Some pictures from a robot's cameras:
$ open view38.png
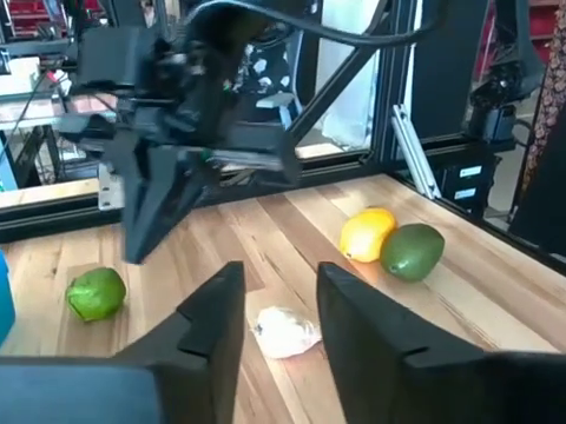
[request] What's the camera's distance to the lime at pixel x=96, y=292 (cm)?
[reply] 32.8
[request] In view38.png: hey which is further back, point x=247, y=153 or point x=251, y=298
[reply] point x=251, y=298
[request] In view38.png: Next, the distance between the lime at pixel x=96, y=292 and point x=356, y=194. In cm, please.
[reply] 38.4
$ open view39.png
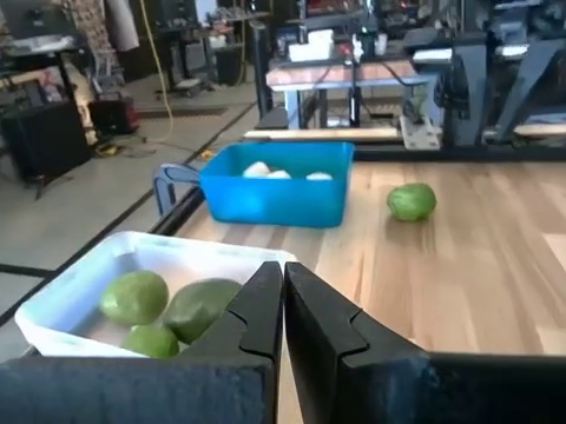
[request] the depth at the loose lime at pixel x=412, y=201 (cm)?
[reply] 44.9
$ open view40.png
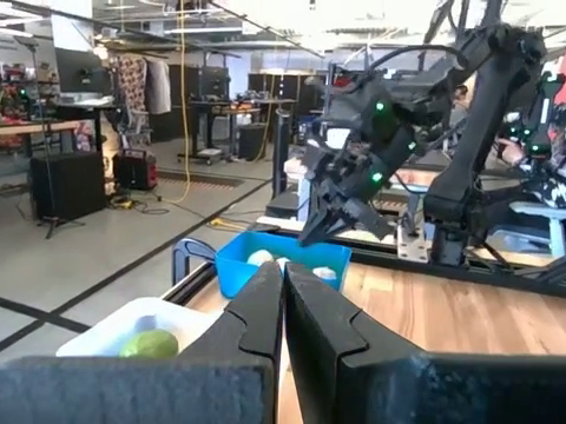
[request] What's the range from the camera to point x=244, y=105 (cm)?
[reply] 530.1
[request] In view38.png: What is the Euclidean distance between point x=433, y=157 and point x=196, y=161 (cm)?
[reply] 52.7
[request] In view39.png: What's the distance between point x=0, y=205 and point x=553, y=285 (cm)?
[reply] 350.7
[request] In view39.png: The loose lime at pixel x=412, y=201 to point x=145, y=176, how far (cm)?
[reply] 298.9
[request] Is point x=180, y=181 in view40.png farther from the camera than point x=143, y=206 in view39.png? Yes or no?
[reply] Yes
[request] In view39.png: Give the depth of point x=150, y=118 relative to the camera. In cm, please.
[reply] 484.1
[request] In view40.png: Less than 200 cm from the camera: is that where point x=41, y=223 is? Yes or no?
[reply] No
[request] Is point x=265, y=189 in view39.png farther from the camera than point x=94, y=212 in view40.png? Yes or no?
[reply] No
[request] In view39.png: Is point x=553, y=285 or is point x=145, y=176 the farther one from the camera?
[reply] point x=145, y=176
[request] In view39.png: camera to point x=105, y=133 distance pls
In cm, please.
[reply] 410.4
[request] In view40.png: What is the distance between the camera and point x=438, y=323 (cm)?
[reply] 54.0
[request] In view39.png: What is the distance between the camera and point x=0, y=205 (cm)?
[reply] 283.0
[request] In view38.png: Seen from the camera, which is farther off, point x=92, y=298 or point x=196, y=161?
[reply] point x=92, y=298
